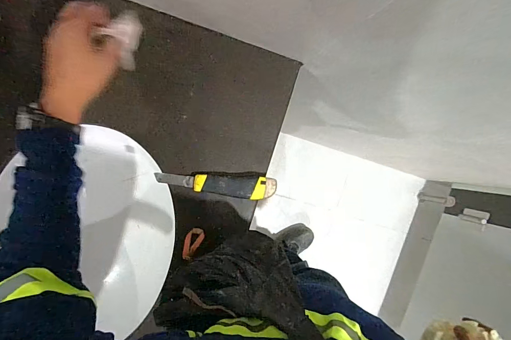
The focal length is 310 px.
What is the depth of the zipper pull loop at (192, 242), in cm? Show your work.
Edges: (202, 229), (183, 259)
Physical size ≈ 6.3 cm
Size in the image = √((202 − 183)² + (259 − 229)²) = 36 px
Depth = focal length × physical size ÷ size in the image = 310 × 6.3 ÷ 36 = 54.2 cm
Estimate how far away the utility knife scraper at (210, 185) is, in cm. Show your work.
Edges: (158, 182), (277, 182)
Physical size ≈ 20.9 cm
Size in the image = 277 − 158 = 119 px
Depth = focal length × physical size ÷ size in the image = 310 × 20.9 ÷ 119 = 54.4 cm
